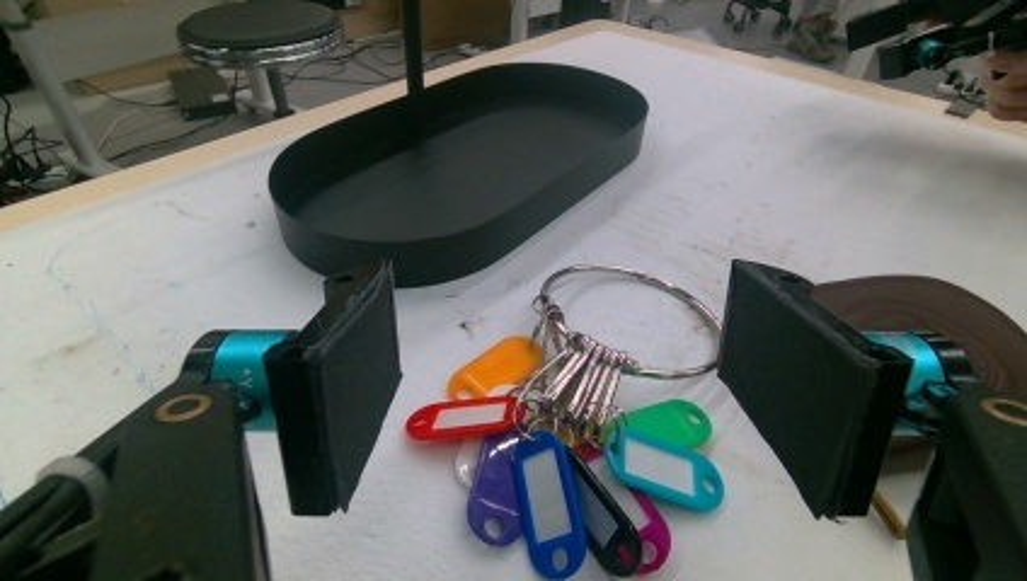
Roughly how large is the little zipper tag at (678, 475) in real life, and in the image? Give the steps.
True size ~ 4.5 cm
Edge pixels: (607, 447), (722, 492)
Apparent size = sqrt((722 - 607)**2 + (492 - 447)**2) = 123 px
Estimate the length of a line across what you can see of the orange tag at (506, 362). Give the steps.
True size ~ 4.6 cm
Edge pixels: (448, 392), (539, 346)
Apparent size = sqrt((539 - 448)**2 + (392 - 346)**2) = 102 px
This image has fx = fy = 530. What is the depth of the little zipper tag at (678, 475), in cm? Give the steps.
Depth = focal length * true size / apparent size = 530 * 4.5 / 123 = 19.4 cm
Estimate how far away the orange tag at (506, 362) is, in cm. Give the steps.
Depth = focal length * true size / apparent size = 530 * 4.6 / 102 = 23.9 cm
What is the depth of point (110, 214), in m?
0.316
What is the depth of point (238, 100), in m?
1.896
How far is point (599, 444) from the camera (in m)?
0.194
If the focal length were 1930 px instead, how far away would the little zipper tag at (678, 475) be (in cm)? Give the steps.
Depth = focal length * true size / apparent size = 1930 * 4.5 / 123 = 70.6 cm
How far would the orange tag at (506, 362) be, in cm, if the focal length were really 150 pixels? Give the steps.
Depth = focal length * true size / apparent size = 150 * 4.6 / 102 = 6.8 cm
